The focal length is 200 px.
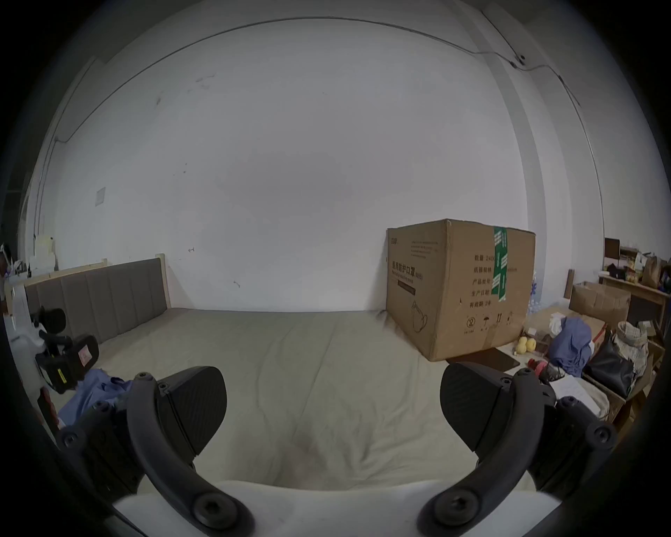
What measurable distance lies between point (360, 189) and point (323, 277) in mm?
564

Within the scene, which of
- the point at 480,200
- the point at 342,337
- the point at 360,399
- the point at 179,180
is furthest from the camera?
the point at 480,200

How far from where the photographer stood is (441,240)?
23.00 inches

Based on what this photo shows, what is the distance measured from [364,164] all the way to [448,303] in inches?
36.23

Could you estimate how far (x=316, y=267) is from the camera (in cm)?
115.4

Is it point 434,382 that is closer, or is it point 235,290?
point 434,382

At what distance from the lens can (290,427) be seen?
354mm

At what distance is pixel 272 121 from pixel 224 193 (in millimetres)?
558

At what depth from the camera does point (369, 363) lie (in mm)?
630

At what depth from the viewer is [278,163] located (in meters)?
1.05

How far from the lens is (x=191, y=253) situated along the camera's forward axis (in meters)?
1.08

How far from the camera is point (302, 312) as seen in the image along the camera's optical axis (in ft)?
3.75

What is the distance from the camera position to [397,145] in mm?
1074

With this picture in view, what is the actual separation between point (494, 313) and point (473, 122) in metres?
1.52

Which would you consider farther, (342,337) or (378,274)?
(378,274)

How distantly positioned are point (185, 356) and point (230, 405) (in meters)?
0.35

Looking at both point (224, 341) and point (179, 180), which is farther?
point (179, 180)

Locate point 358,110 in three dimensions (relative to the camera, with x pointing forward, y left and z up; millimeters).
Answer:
(1027, -147, 1036)

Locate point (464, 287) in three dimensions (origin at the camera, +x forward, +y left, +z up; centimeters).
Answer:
(57.5, -43.1, -6.1)

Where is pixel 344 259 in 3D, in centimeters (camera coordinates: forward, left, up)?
(116.0, -5.4, 5.3)

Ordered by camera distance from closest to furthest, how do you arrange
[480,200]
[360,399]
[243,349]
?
[360,399], [243,349], [480,200]

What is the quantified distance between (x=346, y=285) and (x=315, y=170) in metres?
0.71

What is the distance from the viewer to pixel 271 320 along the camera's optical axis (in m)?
1.01
